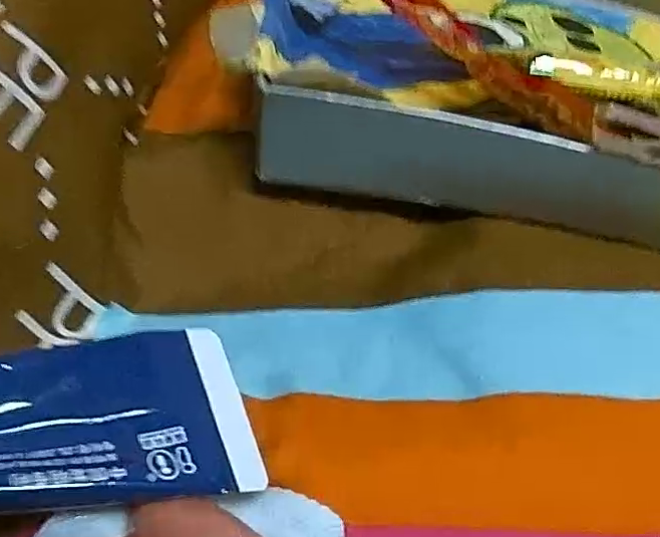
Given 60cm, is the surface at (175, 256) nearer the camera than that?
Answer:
yep
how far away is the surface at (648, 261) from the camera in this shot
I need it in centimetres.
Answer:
24cm
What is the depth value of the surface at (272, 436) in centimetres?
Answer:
18cm
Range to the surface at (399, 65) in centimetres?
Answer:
33cm
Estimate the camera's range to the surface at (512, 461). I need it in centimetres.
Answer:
18cm
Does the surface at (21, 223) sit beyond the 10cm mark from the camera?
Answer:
yep
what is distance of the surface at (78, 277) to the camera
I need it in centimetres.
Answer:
22cm
